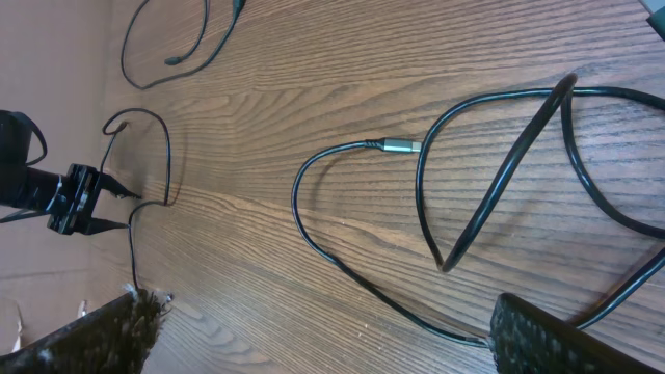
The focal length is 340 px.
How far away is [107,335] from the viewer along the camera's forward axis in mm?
72

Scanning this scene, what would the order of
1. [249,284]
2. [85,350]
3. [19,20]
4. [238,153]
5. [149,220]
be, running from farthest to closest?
[19,20]
[149,220]
[238,153]
[249,284]
[85,350]

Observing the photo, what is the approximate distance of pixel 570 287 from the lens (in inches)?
7.69

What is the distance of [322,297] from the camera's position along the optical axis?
31.2 cm

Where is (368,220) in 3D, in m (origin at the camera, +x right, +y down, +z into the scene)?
(0.033, 0.030, 0.285)

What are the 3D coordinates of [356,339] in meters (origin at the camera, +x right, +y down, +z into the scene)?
(0.023, 0.131, 0.287)

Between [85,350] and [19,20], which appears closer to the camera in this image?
[85,350]

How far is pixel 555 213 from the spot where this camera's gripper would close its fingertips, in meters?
0.174

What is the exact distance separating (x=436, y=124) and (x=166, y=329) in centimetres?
48.1

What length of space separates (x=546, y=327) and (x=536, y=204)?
0.159m

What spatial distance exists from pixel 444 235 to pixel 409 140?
0.076 meters

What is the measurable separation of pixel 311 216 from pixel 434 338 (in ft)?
0.488

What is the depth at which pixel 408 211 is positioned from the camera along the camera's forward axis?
262 mm

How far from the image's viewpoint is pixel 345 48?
309mm

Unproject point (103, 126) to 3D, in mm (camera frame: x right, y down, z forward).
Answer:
(-480, -125, 710)

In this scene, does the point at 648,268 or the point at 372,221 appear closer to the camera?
the point at 648,268

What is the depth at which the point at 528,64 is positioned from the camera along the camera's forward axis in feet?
0.703

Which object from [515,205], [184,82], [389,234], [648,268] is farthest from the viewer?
[184,82]

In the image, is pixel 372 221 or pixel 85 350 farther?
pixel 372 221

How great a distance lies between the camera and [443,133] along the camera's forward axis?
0.812ft

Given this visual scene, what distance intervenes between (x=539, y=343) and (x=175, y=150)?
0.521m

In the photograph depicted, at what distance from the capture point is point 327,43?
1.060 feet

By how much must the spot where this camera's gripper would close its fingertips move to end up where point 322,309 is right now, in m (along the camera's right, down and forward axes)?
(-0.006, 0.080, 0.217)

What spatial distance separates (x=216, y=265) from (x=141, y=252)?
0.734ft

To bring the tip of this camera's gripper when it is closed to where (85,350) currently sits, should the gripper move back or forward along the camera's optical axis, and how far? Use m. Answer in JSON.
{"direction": "back", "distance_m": 0.029}

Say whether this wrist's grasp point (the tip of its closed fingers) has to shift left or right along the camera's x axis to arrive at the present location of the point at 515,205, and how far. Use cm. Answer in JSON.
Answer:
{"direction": "right", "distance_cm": 12.0}

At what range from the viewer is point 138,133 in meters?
0.593
